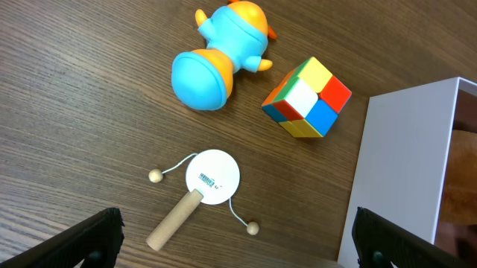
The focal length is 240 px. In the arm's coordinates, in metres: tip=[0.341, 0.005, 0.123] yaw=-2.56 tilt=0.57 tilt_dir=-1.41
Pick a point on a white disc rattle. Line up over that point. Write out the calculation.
White disc rattle: pixel (212, 173)
Spot straight below the gripper: (201, 180)
Error right in the image ≈ 0.010 m
Error up in the image ≈ 0.006 m
Image right, in the arm's axes = (cos(yaw), sin(yaw)) = (cos(-2.56), sin(-2.56)) = (-0.836, -0.549)
Image up, in the arm's axes = (-sin(yaw), cos(yaw)) = (0.549, -0.836)
Move = error right × image right + error up × image up = 0.010 × (-0.836, -0.549) + 0.006 × (0.549, -0.836) = (-0.005, -0.011) m
Target = tip + move = (0.341, 0.005) + (-0.005, -0.011) = (0.336, -0.006) m
Length of the move = √((-0.005)² + (-0.011)²) = 0.012 m
Lined up already (within 0.02 m)? 0.012 < 0.02, so yes
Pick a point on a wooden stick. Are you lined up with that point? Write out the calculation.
Wooden stick: pixel (158, 238)
Spot straight below the gripper: (201, 180)
Error right in the image ≈ -0.036 m
Error up in the image ≈ -0.046 m
Image right, in the arm's axes = (cos(yaw), sin(yaw)) = (cos(-2.56), sin(-2.56)) = (-0.836, -0.549)
Image up, in the arm's axes = (-sin(yaw), cos(yaw)) = (0.549, -0.836)
Move = error right × image right + error up × image up = -0.036 × (-0.836, -0.549) + (-0.046) × (0.549, -0.836) = (0.005, 0.058) m
Target = tip + move = (0.341, 0.005) + (0.005, 0.058) = (0.346, 0.063) m
Length of the move = √(0.005² + 0.058²) = 0.058 m
Lined up (within 0.02 m)? 0.058 ≥ 0.02, so no
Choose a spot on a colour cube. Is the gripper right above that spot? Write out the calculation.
Colour cube: pixel (303, 104)
Spot straight below the gripper: (201, 180)
Error right in the image ≈ 0.078 m
Error up in the image ≈ 0.066 m
Image right, in the arm's axes = (cos(yaw), sin(yaw)) = (cos(-2.56), sin(-2.56)) = (-0.836, -0.549)
Image up, in the arm's axes = (-sin(yaw), cos(yaw)) = (0.549, -0.836)
Move = error right × image right + error up × image up = 0.078 × (-0.836, -0.549) + 0.066 × (0.549, -0.836) = (-0.029, -0.098) m
Target = tip + move = (0.341, 0.005) + (-0.029, -0.098) = (0.312, -0.093) m
Length of the move = √((-0.029)² + (-0.098)²) = 0.102 m
Lined up (within 0.02 m)? 0.102 ≥ 0.02, so no
